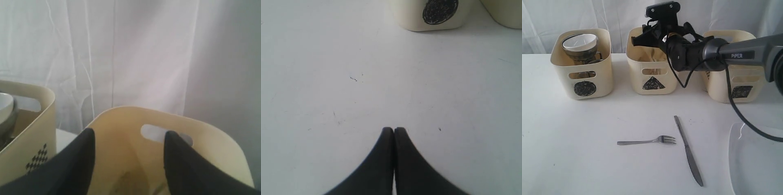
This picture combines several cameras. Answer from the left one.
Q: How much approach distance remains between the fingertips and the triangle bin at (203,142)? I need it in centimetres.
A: Looks like 12.9 cm.
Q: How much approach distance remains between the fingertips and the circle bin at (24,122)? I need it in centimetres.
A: Looks like 19.5 cm.
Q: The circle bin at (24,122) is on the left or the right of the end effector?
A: Left, judging by the image.
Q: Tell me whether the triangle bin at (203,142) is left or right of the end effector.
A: I'd say right.
